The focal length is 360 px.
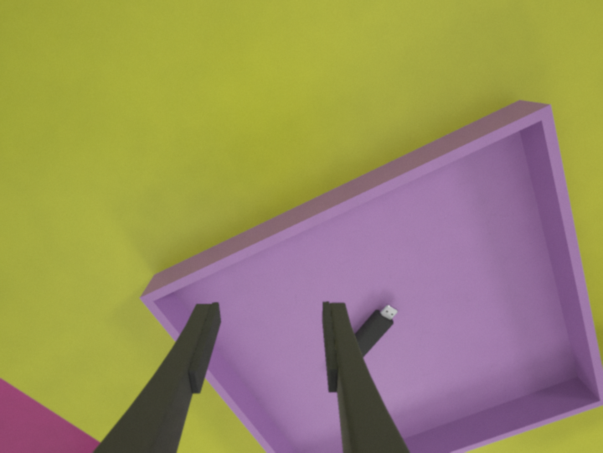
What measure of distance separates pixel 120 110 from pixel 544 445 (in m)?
0.35

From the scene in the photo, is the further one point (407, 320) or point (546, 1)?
point (407, 320)

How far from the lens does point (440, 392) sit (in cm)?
23.6

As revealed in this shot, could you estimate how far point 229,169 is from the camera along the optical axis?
0.17m

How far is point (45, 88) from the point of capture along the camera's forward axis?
0.16 metres

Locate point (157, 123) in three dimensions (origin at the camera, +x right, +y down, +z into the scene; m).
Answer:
(-0.065, -0.046, 0.165)

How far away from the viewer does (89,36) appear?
15.0 cm

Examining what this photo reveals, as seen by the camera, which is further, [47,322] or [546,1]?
[47,322]

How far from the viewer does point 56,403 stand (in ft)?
0.76

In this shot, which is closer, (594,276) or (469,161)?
(469,161)

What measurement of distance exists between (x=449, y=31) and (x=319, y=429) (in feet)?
0.80

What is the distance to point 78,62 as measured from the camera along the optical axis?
15.4 cm

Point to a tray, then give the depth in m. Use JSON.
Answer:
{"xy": [446, 278], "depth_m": 0.201}

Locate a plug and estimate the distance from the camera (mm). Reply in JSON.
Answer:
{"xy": [374, 328], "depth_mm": 204}

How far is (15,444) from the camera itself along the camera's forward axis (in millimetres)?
1311

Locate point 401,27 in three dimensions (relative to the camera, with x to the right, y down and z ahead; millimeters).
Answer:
(42, -84, 153)

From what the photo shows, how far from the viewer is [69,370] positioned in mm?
220

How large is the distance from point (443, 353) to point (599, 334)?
98mm

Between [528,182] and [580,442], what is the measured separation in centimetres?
21.9
